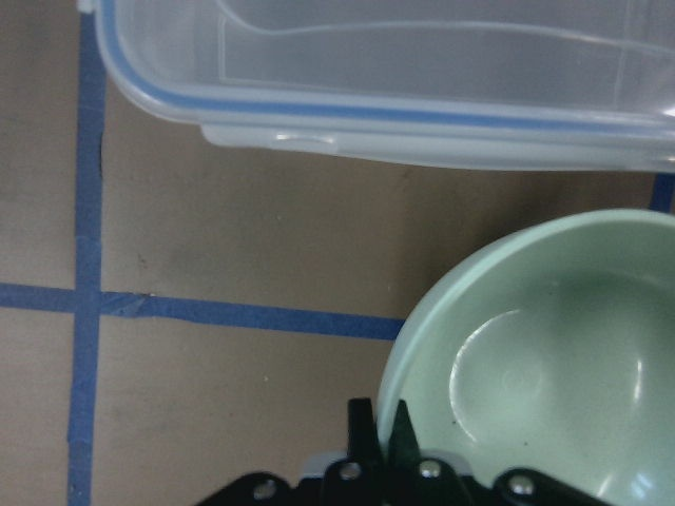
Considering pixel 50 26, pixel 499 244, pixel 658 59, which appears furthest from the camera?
pixel 658 59

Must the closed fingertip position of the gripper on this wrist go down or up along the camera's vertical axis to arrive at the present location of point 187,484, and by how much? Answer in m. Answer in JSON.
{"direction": "down", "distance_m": 0.045}

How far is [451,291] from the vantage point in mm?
149

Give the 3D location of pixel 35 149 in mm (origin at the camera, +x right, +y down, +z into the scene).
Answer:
(-117, -40, 188)

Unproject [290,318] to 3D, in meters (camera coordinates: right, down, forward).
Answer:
(-0.021, 0.028, 0.207)

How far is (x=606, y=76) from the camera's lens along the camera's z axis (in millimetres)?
201

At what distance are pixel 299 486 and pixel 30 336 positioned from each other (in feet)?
0.480

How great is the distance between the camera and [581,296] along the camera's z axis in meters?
0.183

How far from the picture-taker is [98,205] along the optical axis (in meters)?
0.193

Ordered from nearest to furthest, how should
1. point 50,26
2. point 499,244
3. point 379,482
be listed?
point 379,482 → point 499,244 → point 50,26

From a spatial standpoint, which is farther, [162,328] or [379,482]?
[162,328]

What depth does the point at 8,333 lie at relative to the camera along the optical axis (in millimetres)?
199

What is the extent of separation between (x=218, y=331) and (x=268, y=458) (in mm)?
62

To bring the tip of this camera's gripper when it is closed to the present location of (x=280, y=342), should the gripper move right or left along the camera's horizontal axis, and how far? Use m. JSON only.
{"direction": "left", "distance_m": 0.037}

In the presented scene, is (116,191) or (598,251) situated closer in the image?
(598,251)

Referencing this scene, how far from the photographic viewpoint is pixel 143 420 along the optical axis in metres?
0.211

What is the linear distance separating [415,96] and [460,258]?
70mm

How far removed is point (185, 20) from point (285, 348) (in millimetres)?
135

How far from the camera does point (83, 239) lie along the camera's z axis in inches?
7.68

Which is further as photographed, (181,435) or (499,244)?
(181,435)

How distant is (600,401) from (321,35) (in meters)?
0.178

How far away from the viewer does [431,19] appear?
0.625 feet

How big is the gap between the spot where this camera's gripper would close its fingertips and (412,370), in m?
0.026

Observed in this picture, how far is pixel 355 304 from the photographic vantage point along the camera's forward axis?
209 millimetres

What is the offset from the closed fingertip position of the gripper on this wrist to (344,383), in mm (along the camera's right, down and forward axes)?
(-10, -1, 54)

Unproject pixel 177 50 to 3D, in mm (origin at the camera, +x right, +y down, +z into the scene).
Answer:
(-61, -77, 185)

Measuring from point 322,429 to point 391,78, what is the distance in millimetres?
152
